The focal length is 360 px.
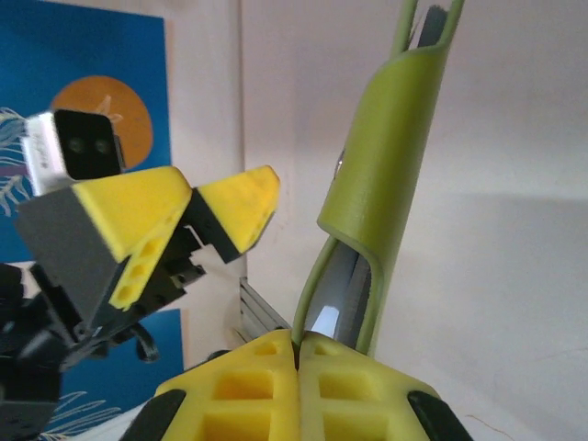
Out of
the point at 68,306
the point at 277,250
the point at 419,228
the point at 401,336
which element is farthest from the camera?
the point at 277,250

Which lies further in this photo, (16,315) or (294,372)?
(16,315)

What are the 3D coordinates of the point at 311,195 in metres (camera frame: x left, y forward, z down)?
(-0.024, 0.437, -0.031)

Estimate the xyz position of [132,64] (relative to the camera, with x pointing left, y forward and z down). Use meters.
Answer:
(0.277, 0.622, -0.271)

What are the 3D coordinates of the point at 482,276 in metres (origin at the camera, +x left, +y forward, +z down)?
(-0.120, 0.227, 0.035)

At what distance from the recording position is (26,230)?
0.485 ft

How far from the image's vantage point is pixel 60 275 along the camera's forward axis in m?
0.142

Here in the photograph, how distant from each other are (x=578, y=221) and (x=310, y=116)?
1.002 ft

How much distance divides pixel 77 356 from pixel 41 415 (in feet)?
0.193

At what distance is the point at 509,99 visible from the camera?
0.667 ft

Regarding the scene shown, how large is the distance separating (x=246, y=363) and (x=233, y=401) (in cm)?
1.3

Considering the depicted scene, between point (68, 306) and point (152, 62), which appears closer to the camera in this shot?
point (68, 306)

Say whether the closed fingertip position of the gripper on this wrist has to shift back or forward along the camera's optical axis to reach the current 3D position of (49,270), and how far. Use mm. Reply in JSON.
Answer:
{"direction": "forward", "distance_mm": 53}

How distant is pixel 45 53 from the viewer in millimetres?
568

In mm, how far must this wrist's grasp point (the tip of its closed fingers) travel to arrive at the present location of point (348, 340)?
15

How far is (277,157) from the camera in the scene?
530mm

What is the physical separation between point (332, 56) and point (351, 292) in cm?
33.4

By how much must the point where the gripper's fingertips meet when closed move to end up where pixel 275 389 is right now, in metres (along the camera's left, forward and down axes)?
(0.004, -0.028, -0.003)

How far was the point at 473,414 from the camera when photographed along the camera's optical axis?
0.241 meters

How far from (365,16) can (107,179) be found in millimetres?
279

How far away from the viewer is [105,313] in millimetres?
146

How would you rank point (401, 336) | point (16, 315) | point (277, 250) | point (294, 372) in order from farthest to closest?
point (277, 250)
point (401, 336)
point (16, 315)
point (294, 372)

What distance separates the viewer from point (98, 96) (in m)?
0.606

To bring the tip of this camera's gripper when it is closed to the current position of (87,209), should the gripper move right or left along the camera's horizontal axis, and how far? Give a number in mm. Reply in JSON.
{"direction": "left", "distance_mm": 77}

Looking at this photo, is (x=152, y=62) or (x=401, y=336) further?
(x=152, y=62)

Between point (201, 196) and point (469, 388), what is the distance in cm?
22.4

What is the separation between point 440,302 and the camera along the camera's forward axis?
10.28 inches
